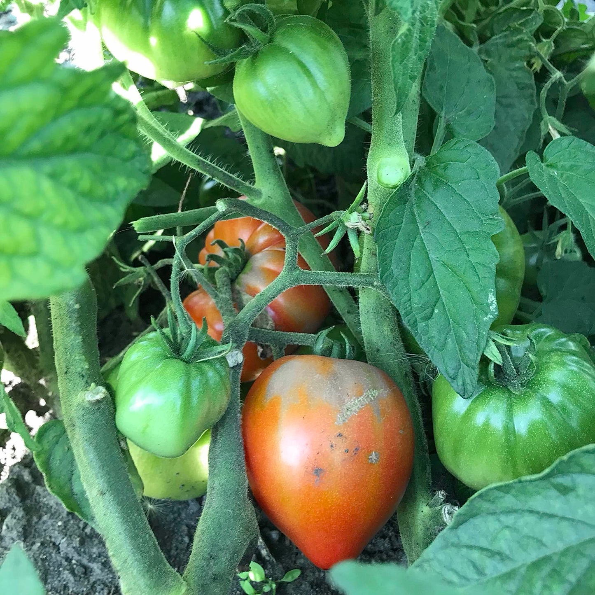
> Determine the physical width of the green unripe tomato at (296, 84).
about 2.1 in
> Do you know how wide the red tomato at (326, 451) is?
about 3.0 in
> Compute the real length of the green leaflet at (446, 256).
about 4.0 in
